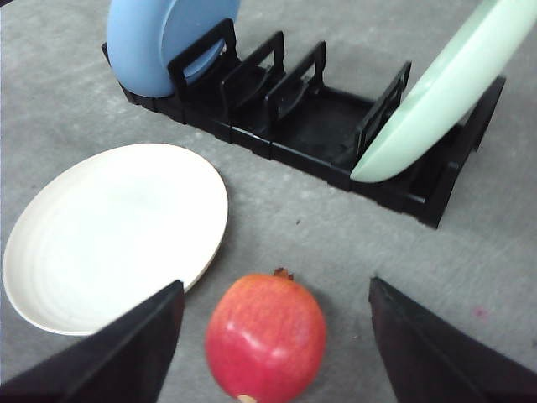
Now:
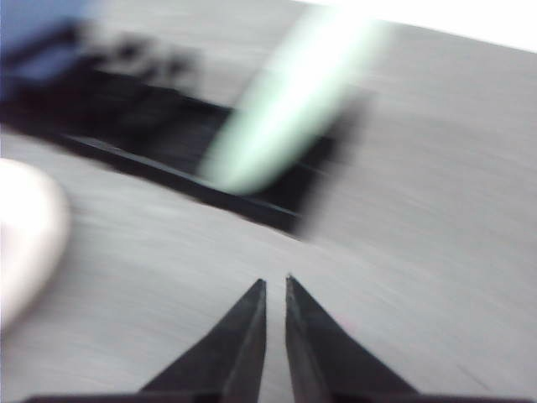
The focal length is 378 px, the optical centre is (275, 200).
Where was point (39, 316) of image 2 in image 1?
[212, 277]
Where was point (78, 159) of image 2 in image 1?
[227, 145]
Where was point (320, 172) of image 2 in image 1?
[451, 158]
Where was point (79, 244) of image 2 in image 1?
[235, 220]
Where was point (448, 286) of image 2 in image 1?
out of view
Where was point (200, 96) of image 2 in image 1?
[327, 80]
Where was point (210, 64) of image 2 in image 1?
[334, 46]
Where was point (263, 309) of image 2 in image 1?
on the gripper
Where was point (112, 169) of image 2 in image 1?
[254, 154]
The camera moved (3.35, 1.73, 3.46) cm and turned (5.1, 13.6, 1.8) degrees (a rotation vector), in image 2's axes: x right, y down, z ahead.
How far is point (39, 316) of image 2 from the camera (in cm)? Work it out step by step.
Same point in image 1: (212, 277)
Lens distortion: small
With the camera's turn undone = (212, 277) rotated by (-5.1, -13.6, -1.8) degrees = (115, 324)
Parallax in x = 115 − 39 = 76 px
Pixels from centre = 115 − 275 = -160 px
Depth = (focal length × move right − pixels from centre × move ahead) / parallax = (378 × 3.35 − (-160) × 3.46) / 76 = (1266.3 − (-553.6)) / 76 = 1819.9 / 76 = 23.9 cm
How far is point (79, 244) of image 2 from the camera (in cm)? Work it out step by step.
Same point in image 1: (235, 220)
Lens distortion: small
With the camera's turn undone = (235, 220) rotated by (-5.1, -13.6, -1.8) degrees = (140, 259)
Parallax in x = 140 − 79 = 61 px
Pixels from centre = 140 − 275 = -135 px
Depth = (focal length × move right − pixels from centre × move ahead) / parallax = (378 × 3.35 − (-135) × 3.46) / 61 = (1266.3 − (-467.1)) / 61 = 1733.4 / 61 = 28.4 cm
